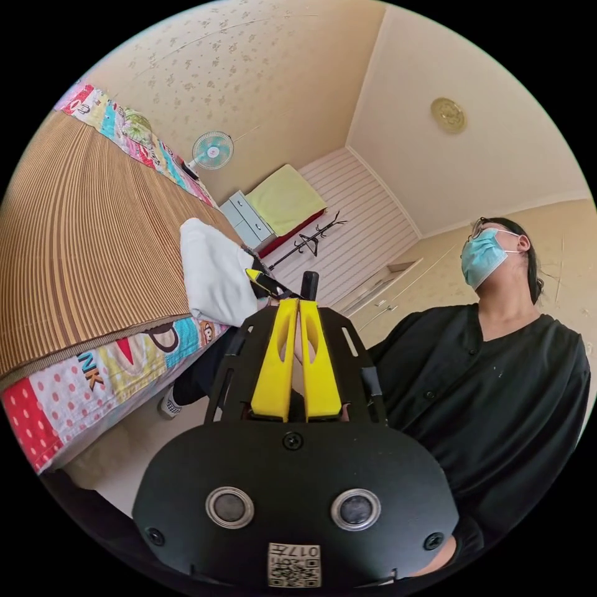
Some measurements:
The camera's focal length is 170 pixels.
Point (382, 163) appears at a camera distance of 7.4 feet.
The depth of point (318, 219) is 8.8 feet.
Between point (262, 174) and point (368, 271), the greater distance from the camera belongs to point (368, 271).
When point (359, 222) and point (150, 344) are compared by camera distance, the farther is point (359, 222).
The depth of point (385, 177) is 8.1 feet.
